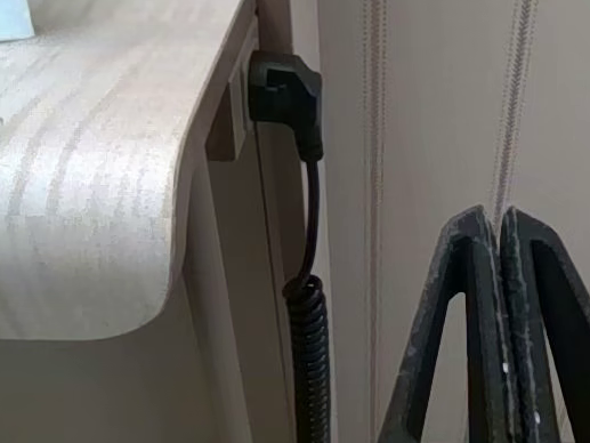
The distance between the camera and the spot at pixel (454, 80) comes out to 55.9 cm.
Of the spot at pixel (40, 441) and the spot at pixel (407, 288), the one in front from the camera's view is the spot at pixel (407, 288).
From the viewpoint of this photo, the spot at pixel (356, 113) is 58.5 cm away.
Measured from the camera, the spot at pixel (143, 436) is 86.6 cm away.
